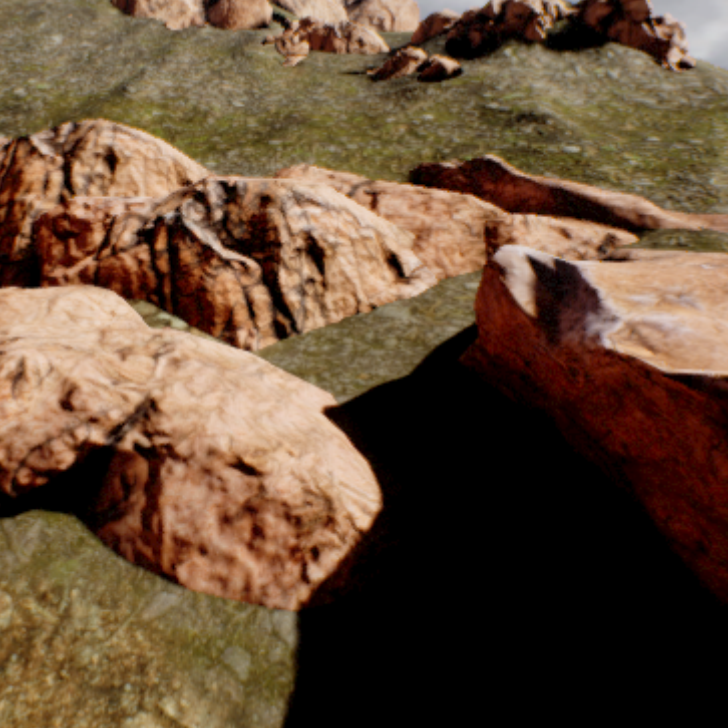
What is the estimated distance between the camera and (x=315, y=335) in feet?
94.2

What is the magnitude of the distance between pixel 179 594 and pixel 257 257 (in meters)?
16.0

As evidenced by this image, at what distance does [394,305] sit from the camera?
31.2 meters

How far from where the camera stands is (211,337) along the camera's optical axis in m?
27.4

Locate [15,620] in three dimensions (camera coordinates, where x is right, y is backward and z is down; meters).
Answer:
(-8.83, -15.52, 6.46)

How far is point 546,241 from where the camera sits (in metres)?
34.8

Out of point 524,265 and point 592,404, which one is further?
point 524,265

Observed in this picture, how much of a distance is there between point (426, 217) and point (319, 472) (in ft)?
70.1

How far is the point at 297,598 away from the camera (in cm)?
1656

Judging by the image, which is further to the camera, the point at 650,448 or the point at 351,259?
the point at 351,259

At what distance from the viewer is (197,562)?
17066 millimetres

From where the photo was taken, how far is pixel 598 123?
55.2 metres

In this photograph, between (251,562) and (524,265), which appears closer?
(251,562)

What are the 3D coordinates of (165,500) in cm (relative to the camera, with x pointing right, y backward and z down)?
(-566, -1776, 381)

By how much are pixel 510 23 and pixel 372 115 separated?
2156 centimetres

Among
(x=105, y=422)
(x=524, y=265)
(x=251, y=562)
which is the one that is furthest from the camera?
(x=524, y=265)

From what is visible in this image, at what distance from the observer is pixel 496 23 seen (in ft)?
234

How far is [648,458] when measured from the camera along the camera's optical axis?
53.8 ft

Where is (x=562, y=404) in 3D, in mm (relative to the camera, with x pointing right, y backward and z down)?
(5585, -20206, 1064)

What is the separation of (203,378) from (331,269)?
36.9 feet

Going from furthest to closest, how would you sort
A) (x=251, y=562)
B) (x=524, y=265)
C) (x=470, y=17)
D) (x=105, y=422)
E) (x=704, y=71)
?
(x=470, y=17)
(x=704, y=71)
(x=524, y=265)
(x=105, y=422)
(x=251, y=562)

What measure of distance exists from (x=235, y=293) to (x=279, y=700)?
56.7 feet

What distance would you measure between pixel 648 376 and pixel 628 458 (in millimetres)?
3437
